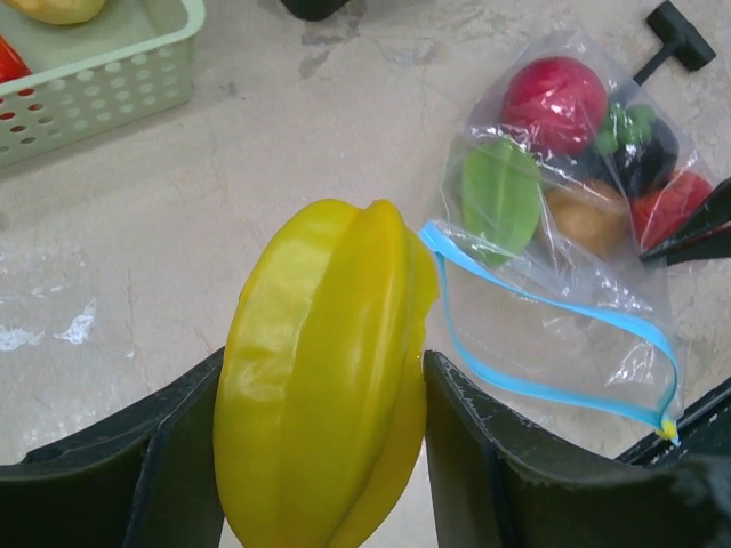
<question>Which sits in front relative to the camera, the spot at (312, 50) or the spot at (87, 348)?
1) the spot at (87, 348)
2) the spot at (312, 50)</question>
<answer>1) the spot at (87, 348)</answer>
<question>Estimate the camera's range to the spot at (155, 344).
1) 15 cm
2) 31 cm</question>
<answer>2) 31 cm</answer>
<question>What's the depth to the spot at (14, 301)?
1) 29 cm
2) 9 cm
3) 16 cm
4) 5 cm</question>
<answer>1) 29 cm</answer>
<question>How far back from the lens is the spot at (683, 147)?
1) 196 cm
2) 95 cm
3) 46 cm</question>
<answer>3) 46 cm</answer>
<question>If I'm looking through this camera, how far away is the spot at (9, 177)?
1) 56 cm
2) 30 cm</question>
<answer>2) 30 cm</answer>
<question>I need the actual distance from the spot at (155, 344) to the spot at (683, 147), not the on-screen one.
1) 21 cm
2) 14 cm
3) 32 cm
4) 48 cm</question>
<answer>4) 48 cm</answer>
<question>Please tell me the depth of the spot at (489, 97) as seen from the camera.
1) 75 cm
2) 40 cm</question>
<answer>2) 40 cm</answer>
